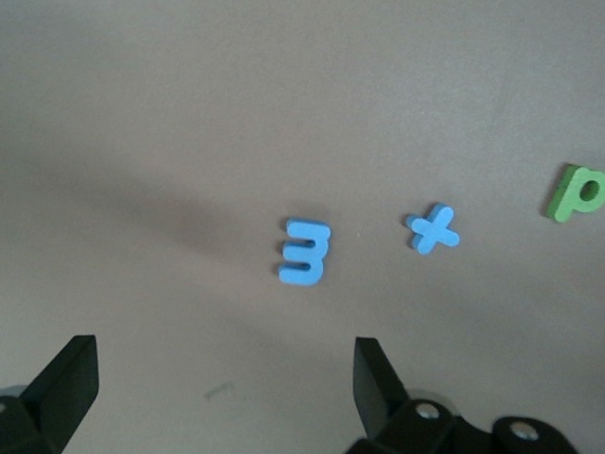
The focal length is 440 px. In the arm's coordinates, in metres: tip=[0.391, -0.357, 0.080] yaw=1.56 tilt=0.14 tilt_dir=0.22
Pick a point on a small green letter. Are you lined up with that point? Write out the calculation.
Small green letter: pixel (584, 189)
Where the gripper would land: (230, 269)
Gap right in the image ≈ 0.202 m
Gap up in the image ≈ 0.043 m
Image right, in the arm's axes = (cos(yaw), sin(yaw)) = (cos(1.56), sin(1.56)) = (0.011, 1.000)
Image up, in the arm's axes = (-sin(yaw), cos(yaw)) = (-1.000, 0.011)
Move = gap right × image right + gap up × image up = 0.202 × (0.011, 1.000) + 0.043 × (-1.000, 0.011) = (-0.041, 0.202) m
Goal = tip + move = (0.391, -0.357) + (-0.041, 0.202) = (0.350, -0.155) m
Length of the move = √((-0.041)² + 0.202²) = 0.206 m
Lined up (within 0.02 m)? 0.206 ≥ 0.02, so no
